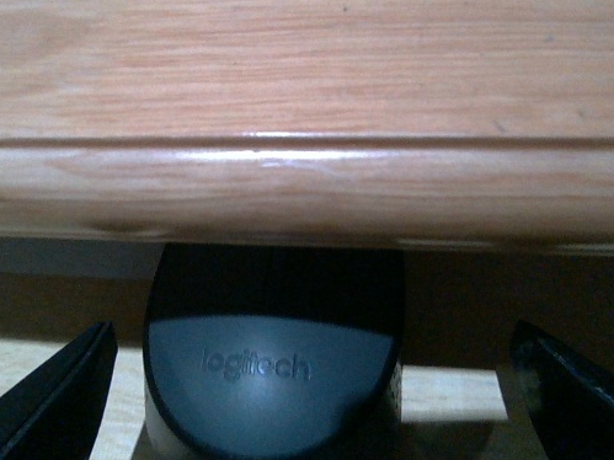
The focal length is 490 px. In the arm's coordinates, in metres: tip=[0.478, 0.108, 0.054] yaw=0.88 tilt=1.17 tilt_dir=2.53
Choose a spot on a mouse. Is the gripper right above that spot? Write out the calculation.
Mouse: at (272, 380)
Spot straight below the gripper: (299, 337)
Error right in the picture: about -0.005 m
Error up in the picture: about -0.009 m
Picture right, in the arm's axes = (cos(yaw), sin(yaw)) = (cos(0.88), sin(0.88)) = (0.637, 0.771)
Picture up, in the arm's axes = (-sin(yaw), cos(yaw)) = (-0.771, 0.637)
Move = error right * picture right + error up * picture up = -0.005 * (0.637, 0.771) + (-0.009) * (-0.771, 0.637) = (0.004, -0.010) m
New position = tip + move = (0.478, 0.108) + (0.004, -0.010) = (0.482, 0.098) m
Length of the move = sqrt(0.004^2 + (-0.010)^2) = 0.011 m
Lined up (within 0.02 m)? 0.011 < 0.02, so yes
